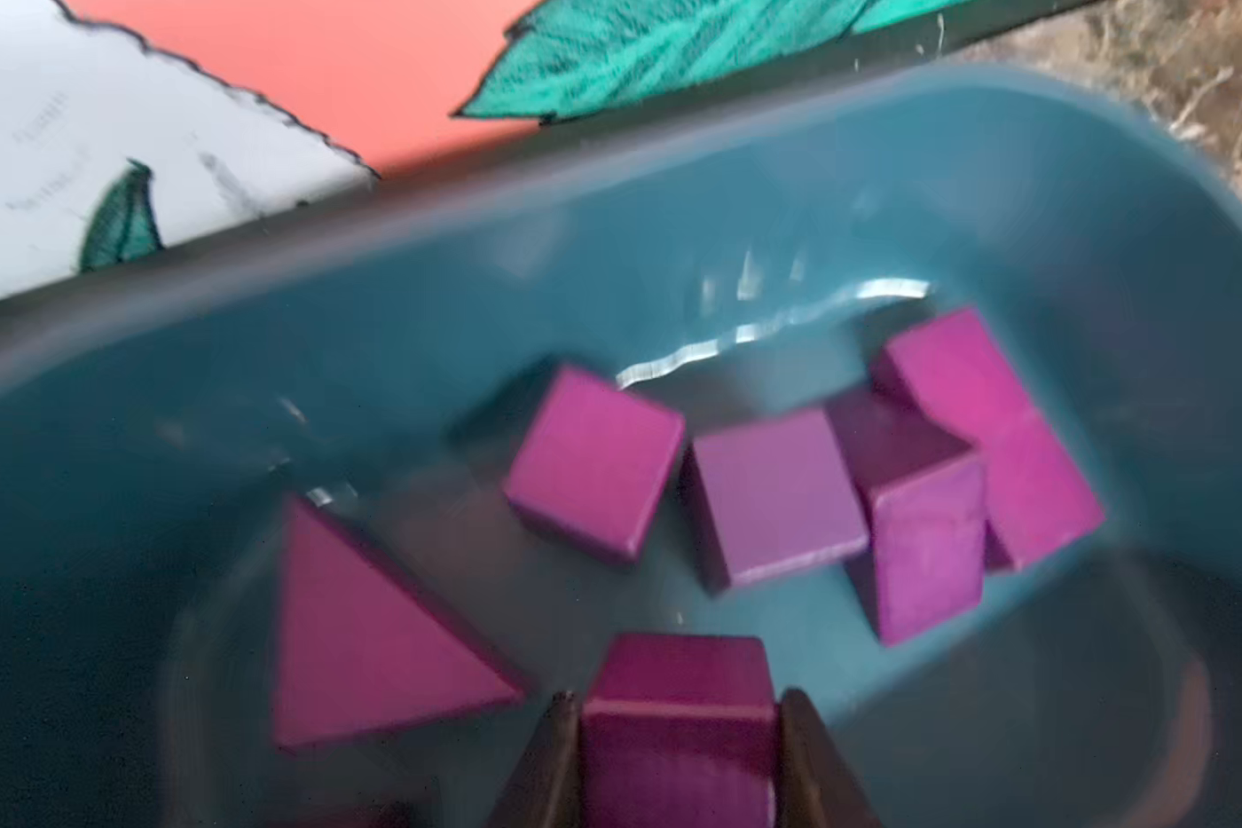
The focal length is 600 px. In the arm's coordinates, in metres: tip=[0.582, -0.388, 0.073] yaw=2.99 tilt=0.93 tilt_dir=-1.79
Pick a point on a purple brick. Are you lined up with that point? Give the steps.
Purple brick: at (678, 787)
Where the gripper would land if lowered straight down: (679, 720)
Gap right in the picture ≈ -0.002 m
Gap up in the picture ≈ -0.007 m
Picture right, in the arm's axes = (cos(yaw), sin(yaw)) = (cos(2.99), sin(2.99)) = (-0.989, 0.151)
Picture up, in the arm's axes = (-sin(yaw), cos(yaw)) = (-0.151, -0.989)
Move = gap right * picture right + gap up * picture up = -0.002 * (-0.989, 0.151) + (-0.007) * (-0.151, -0.989) = (0.003, 0.007) m
New position = tip + move = (0.582, -0.388) + (0.003, 0.007) = (0.585, -0.381) m
Distance to move = sqrt(0.003^2 + 0.007^2) = 0.008 m
Lined up (within 0.02 m)? 0.008 < 0.02, so yes
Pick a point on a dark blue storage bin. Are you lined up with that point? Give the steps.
Dark blue storage bin: at (762, 219)
Where the gripper would land if lowered straight down: (679, 720)
Gap right in the picture ≈ 0.019 m
Gap up in the picture ≈ 0.094 m
Picture right, in the arm's axes = (cos(yaw), sin(yaw)) = (cos(2.99), sin(2.99)) = (-0.989, 0.151)
Picture up, in the arm's axes = (-sin(yaw), cos(yaw)) = (-0.151, -0.989)
Move = gap right * picture right + gap up * picture up = 0.019 * (-0.989, 0.151) + 0.094 * (-0.151, -0.989) = (-0.033, -0.090) m
New position = tip + move = (0.582, -0.388) + (-0.033, -0.090) = (0.549, -0.478) m
Distance to move = sqrt((-0.033)^2 + (-0.090)^2) = 0.096 m
Lined up (within 0.02 m)? 0.096 >= 0.02, so no
